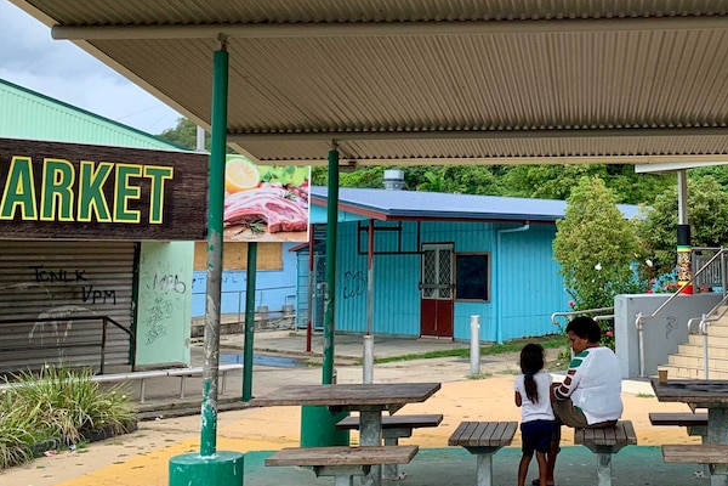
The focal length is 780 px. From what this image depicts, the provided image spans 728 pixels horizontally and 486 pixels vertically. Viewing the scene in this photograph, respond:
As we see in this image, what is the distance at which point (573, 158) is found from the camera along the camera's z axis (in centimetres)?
857

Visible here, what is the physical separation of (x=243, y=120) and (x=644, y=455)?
5.14m

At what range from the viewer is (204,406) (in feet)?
16.3

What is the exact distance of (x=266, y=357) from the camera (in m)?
18.7

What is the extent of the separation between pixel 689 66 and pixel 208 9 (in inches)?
140

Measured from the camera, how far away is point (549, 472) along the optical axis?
240 inches

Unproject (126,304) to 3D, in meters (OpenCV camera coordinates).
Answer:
(-4.31, 1.12, 14.54)

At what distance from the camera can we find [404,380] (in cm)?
1372

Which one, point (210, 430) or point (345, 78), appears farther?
point (345, 78)

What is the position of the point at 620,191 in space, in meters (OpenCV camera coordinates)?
(11.95, -2.40, 35.40)

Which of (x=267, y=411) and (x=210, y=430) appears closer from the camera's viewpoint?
(x=210, y=430)

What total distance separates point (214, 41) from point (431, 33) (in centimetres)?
159

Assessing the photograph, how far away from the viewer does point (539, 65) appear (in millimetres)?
5920

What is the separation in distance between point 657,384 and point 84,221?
8.13 m

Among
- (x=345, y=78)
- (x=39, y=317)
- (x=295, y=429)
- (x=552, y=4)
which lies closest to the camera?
(x=552, y=4)

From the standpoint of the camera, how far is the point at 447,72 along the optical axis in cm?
613

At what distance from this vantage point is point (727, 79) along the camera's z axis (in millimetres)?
6057

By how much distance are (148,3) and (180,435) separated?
6.03 meters

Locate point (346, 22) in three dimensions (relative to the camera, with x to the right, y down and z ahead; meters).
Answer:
(-0.11, -1.46, 5.18)

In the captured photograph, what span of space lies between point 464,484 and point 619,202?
28838 mm

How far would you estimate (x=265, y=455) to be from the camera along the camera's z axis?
26.6 feet

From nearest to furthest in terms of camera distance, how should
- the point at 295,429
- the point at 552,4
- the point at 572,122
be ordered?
the point at 552,4 → the point at 572,122 → the point at 295,429

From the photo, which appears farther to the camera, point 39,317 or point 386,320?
point 386,320
